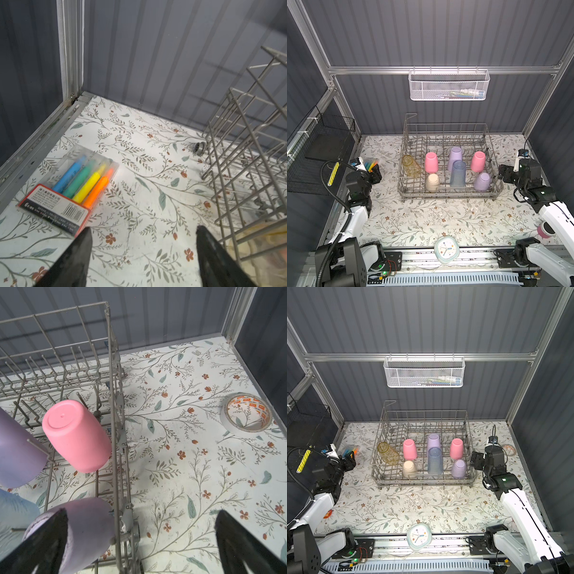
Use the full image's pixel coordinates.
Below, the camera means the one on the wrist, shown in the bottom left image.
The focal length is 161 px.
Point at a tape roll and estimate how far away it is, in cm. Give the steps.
Position in the image: (246, 414)
Endpoints: (244, 437), (246, 393)
Apparent size = √((246 - 244)² + (437 - 393)²) = 44 px
Real size ≈ 9.4 cm
Depth = focal length × real size / apparent size = 161 × 9.4 / 44 = 34.4 cm
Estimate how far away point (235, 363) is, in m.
0.423
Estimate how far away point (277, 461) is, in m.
0.300
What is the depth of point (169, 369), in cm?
43.9
